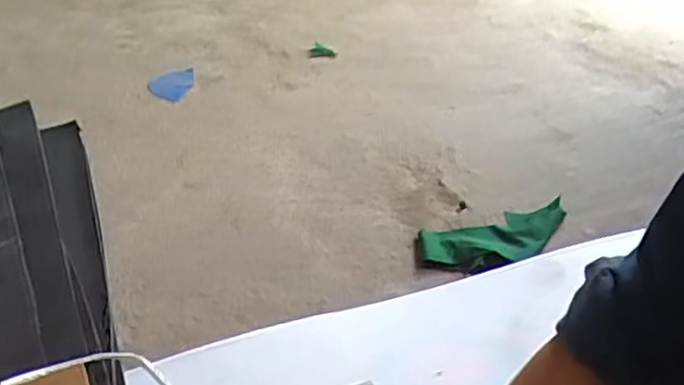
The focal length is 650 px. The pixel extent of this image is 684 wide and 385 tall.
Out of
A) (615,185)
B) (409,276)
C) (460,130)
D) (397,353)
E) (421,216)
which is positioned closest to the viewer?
(397,353)

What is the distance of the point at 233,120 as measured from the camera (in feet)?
3.968

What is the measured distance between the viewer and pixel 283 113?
1.253 m

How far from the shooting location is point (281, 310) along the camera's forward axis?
0.821 metres

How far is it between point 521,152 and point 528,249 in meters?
0.303

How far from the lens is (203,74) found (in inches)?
55.58

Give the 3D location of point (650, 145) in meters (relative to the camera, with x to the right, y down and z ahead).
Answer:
(0.602, -0.091, 1.274)

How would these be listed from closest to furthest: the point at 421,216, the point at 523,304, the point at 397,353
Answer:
the point at 397,353 < the point at 523,304 < the point at 421,216

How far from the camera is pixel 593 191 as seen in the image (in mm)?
1100

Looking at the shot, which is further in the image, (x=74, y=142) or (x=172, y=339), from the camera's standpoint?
(x=74, y=142)

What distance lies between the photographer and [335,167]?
43.61 inches

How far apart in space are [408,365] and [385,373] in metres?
0.029

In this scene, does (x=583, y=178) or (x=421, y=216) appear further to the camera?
(x=583, y=178)

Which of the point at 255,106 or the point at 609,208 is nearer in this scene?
the point at 609,208

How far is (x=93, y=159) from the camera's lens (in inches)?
41.45

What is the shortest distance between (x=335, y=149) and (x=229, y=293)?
41.0 centimetres

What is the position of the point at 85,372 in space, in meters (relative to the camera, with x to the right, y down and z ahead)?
(-0.237, 0.166, 0.602)

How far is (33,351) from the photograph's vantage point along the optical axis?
62.1 cm

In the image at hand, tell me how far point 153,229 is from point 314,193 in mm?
257

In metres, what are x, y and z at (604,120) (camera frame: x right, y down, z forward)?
(0.549, -0.150, 1.366)

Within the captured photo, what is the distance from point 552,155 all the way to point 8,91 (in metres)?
1.048

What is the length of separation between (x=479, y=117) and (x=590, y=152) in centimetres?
21.8

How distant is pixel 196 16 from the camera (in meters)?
1.688
